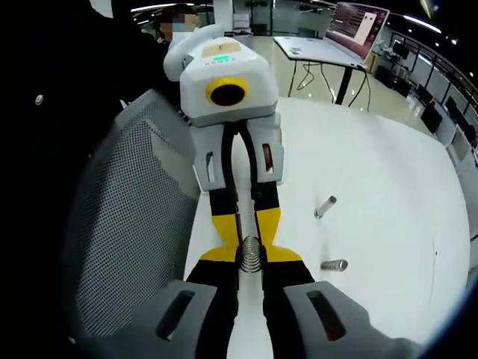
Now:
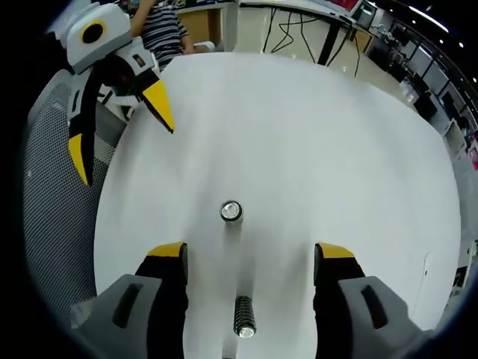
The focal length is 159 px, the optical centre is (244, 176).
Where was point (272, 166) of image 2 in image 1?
[329, 183]
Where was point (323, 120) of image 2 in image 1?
[352, 152]
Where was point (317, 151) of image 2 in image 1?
[352, 173]
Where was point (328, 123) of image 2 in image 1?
[355, 154]
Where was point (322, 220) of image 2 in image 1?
[359, 212]
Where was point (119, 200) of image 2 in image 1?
hidden
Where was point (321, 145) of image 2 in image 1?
[353, 169]
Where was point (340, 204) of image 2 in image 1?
[368, 203]
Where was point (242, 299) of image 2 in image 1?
[325, 262]
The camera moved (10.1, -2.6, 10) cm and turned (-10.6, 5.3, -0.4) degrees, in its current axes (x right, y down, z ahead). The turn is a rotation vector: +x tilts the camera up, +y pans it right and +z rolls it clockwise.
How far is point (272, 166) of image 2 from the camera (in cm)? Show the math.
In image 1: (329, 183)
Lens distortion: too large to triangulate
Estimated depth ≈ 17.3 cm
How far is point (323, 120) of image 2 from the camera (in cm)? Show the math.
In image 1: (352, 152)
Lens distortion: too large to triangulate
Estimated depth ≈ 20.4 cm
